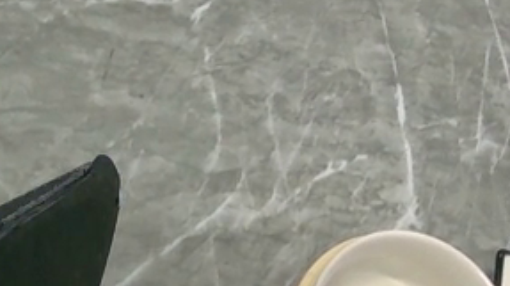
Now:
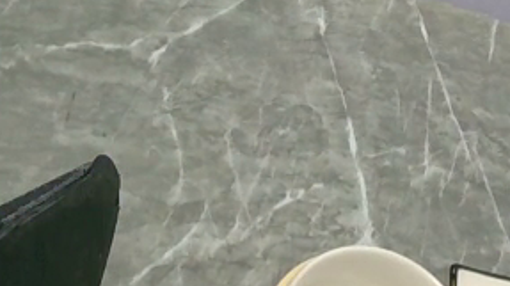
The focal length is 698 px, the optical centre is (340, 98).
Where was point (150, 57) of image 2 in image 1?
[192, 14]
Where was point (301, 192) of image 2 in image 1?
[343, 164]
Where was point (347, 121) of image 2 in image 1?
[396, 88]
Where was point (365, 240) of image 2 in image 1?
[408, 217]
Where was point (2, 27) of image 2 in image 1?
out of view
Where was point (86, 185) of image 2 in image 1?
on the gripper
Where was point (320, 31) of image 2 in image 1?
out of view
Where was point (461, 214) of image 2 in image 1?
out of view
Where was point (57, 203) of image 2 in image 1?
on the gripper
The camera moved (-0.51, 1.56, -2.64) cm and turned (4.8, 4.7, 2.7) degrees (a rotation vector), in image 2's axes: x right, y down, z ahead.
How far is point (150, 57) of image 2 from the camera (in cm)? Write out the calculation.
Same point in image 1: (192, 14)
Lens distortion: small
With the camera's turn undone = (192, 14) rotated by (-4.8, -4.7, -2.7) degrees = (130, 80)
Disparity in y = 80 - 57 = 23 px
Pixels from centre = 80 - 98 = -18 px
Depth = (focal length * move down - pixels from centre * move ahead) / disparity = (698 * 1.56 - (-18) * (-2.64)) / 23 = (1088.88 - 47.52) / 23 = 1041.36 / 23 = 45.3 cm
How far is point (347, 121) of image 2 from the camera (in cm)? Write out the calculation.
Same point in image 1: (396, 88)
Lens distortion: small
With the camera's turn undone = (396, 88) rotated by (-4.8, -4.7, -2.7) degrees = (340, 145)
Disparity in y = 145 - 121 = 24 px
Pixels from centre = 145 - 98 = 47 px
Depth = (focal length * move down - pixels from centre * move ahead) / disparity = (698 * 1.56 - 47 * (-2.64)) / 24 = (1088.88 - (-124.08)) / 24 = 1212.96 / 24 = 50.5 cm
